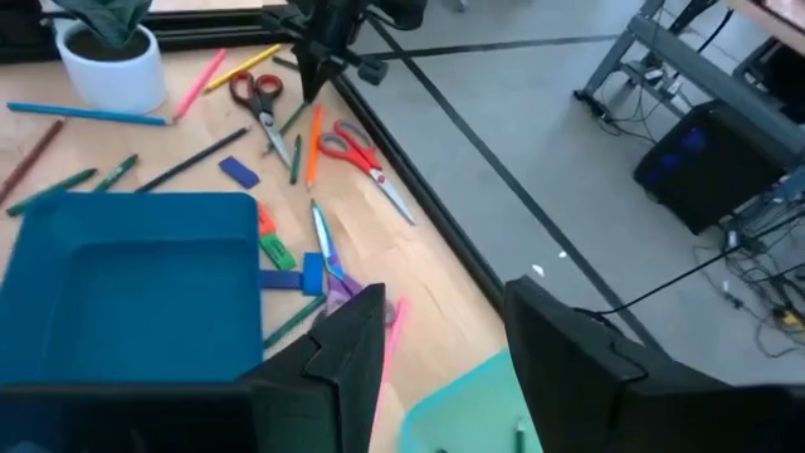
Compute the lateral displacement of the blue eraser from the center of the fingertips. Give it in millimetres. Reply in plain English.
Relative to the jaws, the side-to-side position of the blue eraser is 213 mm to the left.

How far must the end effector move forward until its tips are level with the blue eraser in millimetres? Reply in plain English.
Along the gripper's pointing direction, the blue eraser lies ahead of the fingertips by 390 mm.

